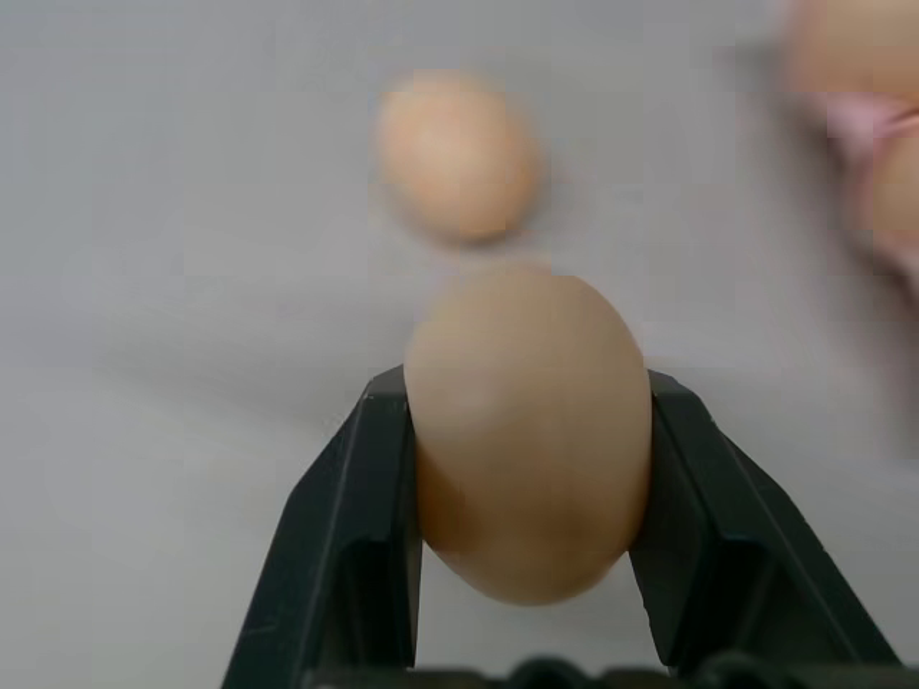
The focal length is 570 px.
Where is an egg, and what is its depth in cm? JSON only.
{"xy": [527, 386], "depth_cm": 6.7}
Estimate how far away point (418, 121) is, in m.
0.140
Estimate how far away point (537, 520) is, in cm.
7.0
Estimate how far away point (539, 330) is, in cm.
6.9
